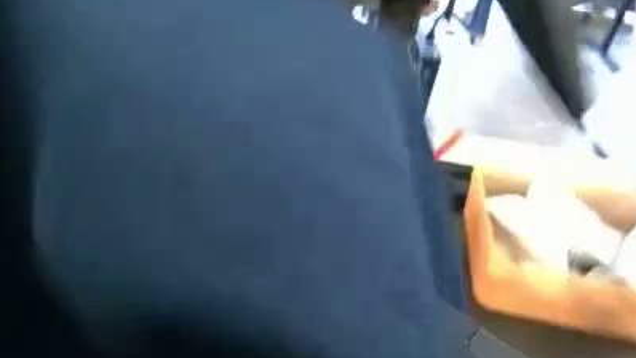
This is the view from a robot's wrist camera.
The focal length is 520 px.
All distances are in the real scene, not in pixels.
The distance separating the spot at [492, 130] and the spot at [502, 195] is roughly 236.1 cm.
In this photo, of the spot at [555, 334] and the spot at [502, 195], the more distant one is the spot at [502, 195].
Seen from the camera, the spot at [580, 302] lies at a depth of 47.1 cm.
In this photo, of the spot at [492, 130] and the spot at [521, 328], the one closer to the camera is the spot at [521, 328].
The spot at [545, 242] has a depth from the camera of 50.1 cm.
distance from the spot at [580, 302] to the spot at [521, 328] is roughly 5.9 cm
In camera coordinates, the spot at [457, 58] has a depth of 368.9 cm.
